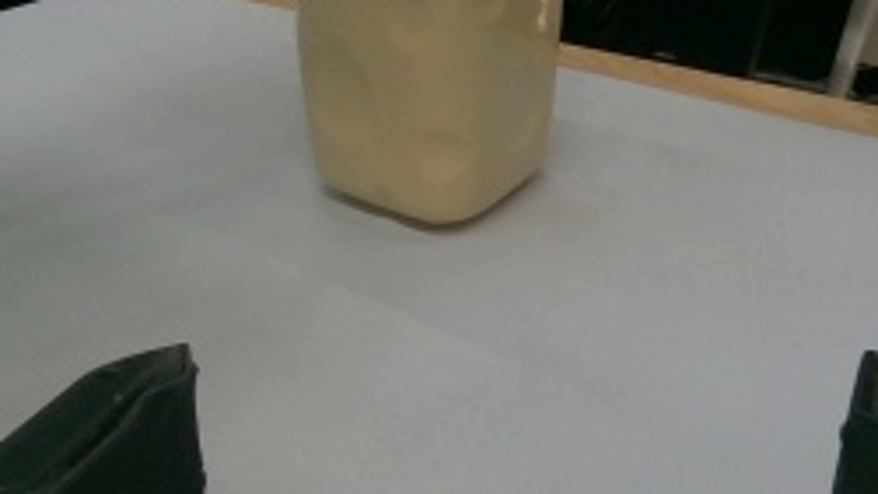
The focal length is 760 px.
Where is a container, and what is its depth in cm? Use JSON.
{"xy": [432, 71], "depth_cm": 25.8}
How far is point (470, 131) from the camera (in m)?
0.273
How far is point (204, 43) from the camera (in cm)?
48.8
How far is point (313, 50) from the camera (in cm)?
28.2
